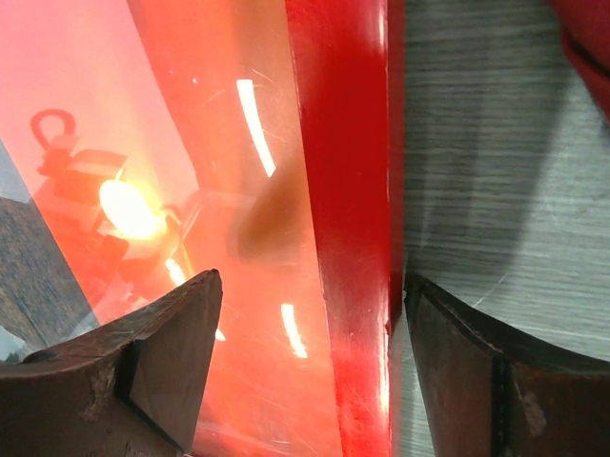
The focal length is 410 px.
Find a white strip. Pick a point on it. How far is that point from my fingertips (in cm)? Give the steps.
Where the fingertips would meet: pixel (311, 283), depth ~ 14.9 cm
White strip: pixel (245, 85), depth ~ 12.5 cm
Forward = object depth - fingertip depth = 12.5 - 14.9 = -2.4 cm
Right of the fingertips ~ -2.0 cm
Down from the fingertips ~ -6.3 cm
Straight-line distance = sqrt(forward**2 + right**2 + down**2) = sqrt((-2.4)**2 + (-2.0)**2 + (-6.3)**2) = 7.0 cm
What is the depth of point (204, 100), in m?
0.132
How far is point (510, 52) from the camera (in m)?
0.102
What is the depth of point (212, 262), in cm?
17.3
